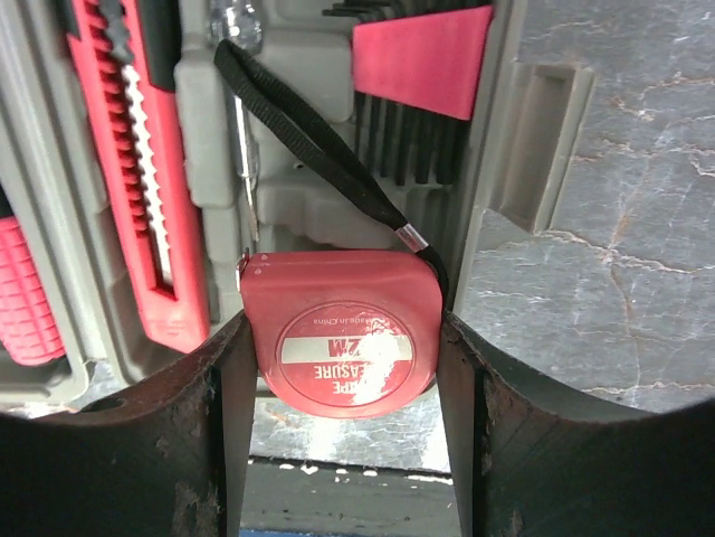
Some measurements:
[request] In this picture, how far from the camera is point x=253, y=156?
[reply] 12.8 centimeters.
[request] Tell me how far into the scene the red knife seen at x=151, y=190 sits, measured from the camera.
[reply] 12.8 centimeters.
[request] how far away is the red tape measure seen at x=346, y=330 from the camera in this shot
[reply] 12.8 centimeters.
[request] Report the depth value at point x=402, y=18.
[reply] 11.1 centimeters.
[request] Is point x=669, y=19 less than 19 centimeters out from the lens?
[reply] Yep.
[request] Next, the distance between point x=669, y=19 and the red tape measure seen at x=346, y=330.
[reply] 13.4 centimeters.
